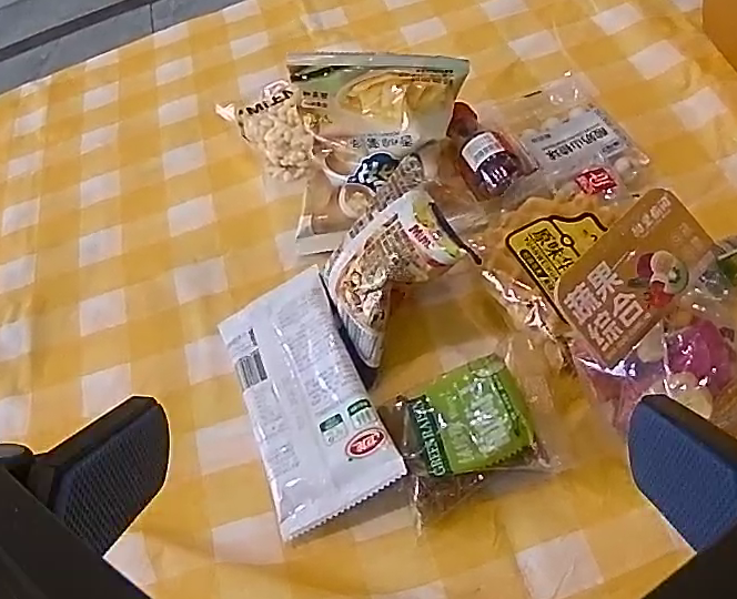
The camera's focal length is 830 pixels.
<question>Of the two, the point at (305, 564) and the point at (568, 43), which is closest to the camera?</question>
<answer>The point at (305, 564)</answer>
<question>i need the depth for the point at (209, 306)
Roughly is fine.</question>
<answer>0.46 m</answer>
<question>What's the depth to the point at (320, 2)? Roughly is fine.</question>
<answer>0.63 m</answer>
